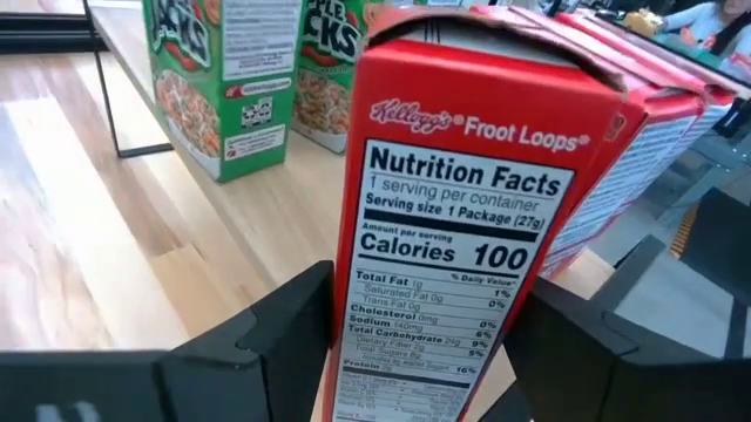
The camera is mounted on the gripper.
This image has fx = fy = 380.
Your fingertips get to the box at [223, 53] if you move the hand 0.076 m left, 0.063 m up and 0.075 m forward.
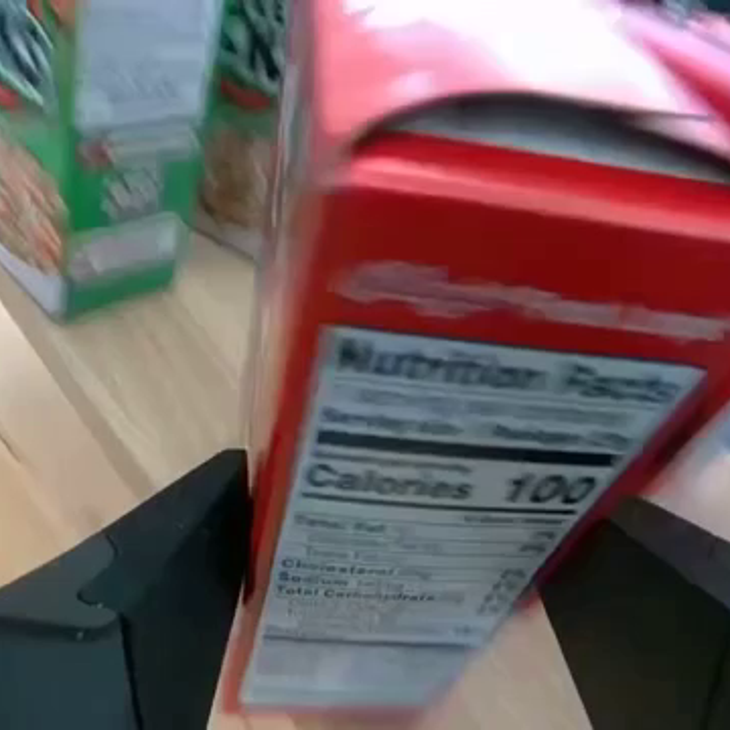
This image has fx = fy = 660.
Your fingertips get to the box at [67, 78] if you move the hand 0.068 m left, 0.066 m up and 0.061 m forward.
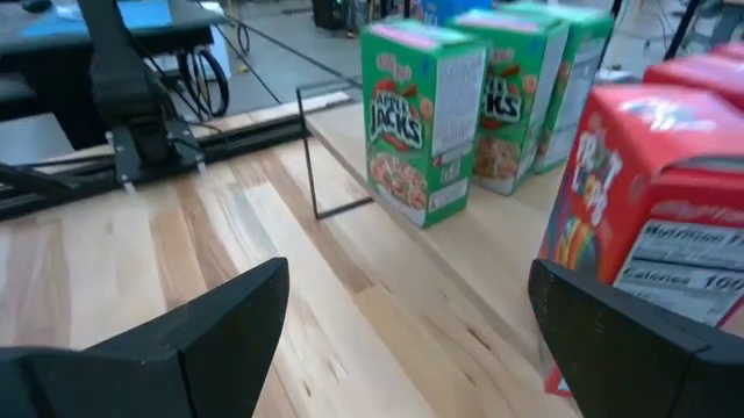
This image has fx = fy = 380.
Your fingertips get to the red box at [644, 231] if you move the hand 0.069 m right, 0.011 m up and 0.006 m forward.
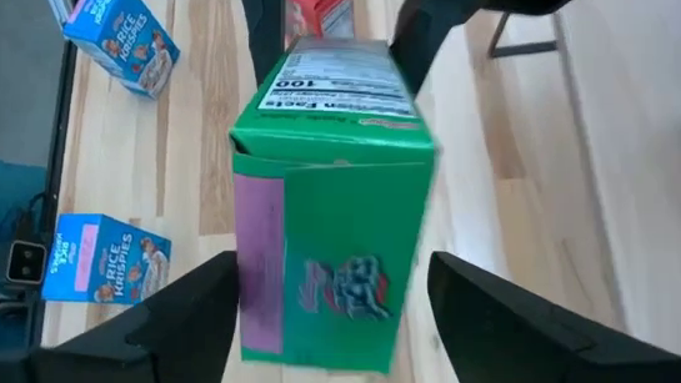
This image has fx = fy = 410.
Your fingertips get to the green box at [334, 144] if you move the hand 0.004 m left, 0.038 m up and 0.017 m back.
